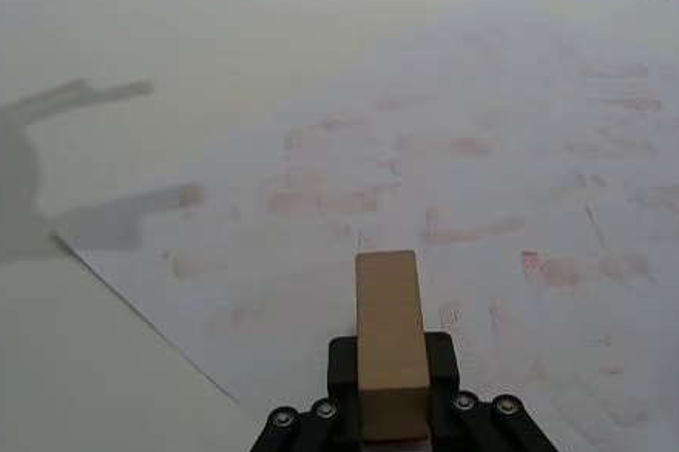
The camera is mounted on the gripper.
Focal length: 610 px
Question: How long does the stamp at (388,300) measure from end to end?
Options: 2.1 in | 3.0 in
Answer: 2.1 in

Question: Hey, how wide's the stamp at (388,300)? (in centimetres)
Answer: 1.8 cm.

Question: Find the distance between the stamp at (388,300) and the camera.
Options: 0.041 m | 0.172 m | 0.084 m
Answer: 0.172 m

